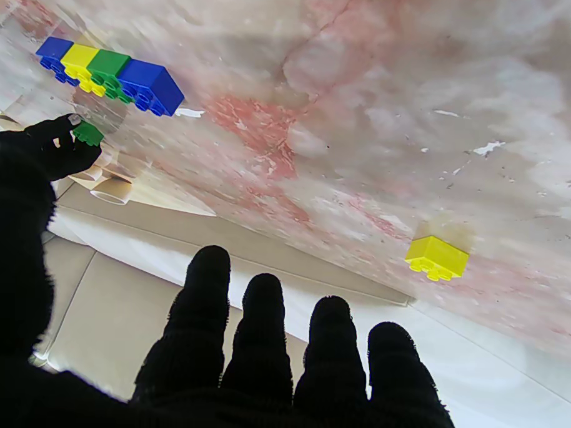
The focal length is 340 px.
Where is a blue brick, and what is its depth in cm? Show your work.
Position in the image: (150, 87)
Opposite edges: (127, 63), (174, 110)
Span in the image = sqrt((174 - 127)^2 + (110 - 63)^2) = 66 px
Actual span: about 4.4 cm
Distance from the camera = focal length * actual span / span in the image = 340 * 4.4 / 66 = 22.7 cm
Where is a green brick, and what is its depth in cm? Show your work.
Position in the image: (108, 62)
Opposite edges: (108, 51), (110, 97)
Span in the image = sqrt((110 - 108)^2 + (97 - 51)^2) = 46 px
Actual span: about 3.1 cm
Distance from the camera = focal length * actual span / span in the image = 340 * 3.1 / 46 = 22.9 cm
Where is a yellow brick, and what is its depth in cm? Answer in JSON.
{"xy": [436, 258], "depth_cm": 25.7}
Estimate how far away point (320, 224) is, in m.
0.36
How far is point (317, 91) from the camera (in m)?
0.17
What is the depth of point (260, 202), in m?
0.40
